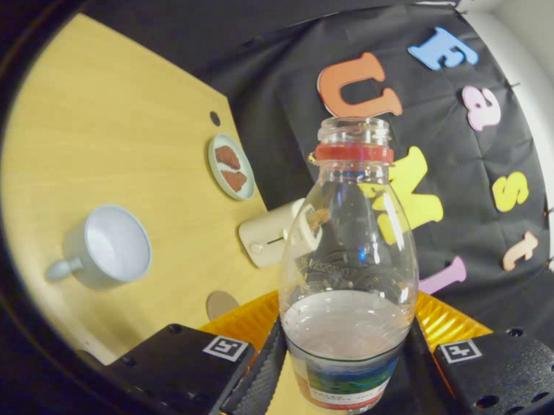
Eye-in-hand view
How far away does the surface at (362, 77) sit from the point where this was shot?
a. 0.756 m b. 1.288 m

a

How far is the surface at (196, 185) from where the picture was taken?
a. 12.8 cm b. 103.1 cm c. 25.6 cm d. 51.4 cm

d

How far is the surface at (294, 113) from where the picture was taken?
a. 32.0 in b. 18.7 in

a

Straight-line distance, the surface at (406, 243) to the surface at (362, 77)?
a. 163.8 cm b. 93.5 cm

b

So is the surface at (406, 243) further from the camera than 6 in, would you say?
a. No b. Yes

a

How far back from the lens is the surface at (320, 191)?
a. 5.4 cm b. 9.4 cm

b

